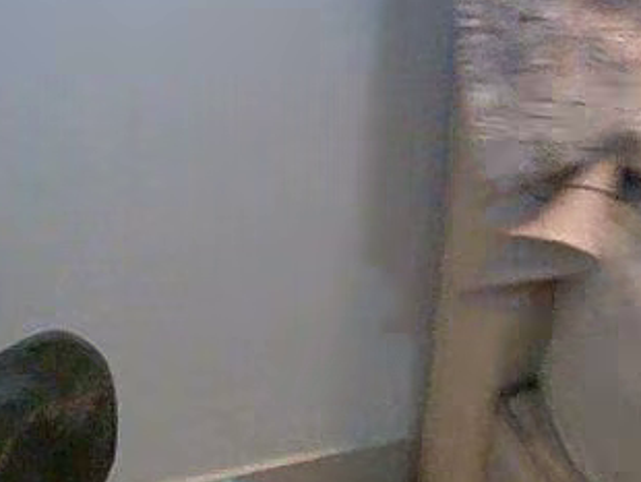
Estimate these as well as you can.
closer: the point at (x=389, y=152) or the point at (x=342, y=468) ... point at (x=389, y=152)
closer: the point at (x=193, y=15) or the point at (x=443, y=214) ... point at (x=193, y=15)
closer: the point at (x=180, y=309) or the point at (x=565, y=201) ... point at (x=565, y=201)
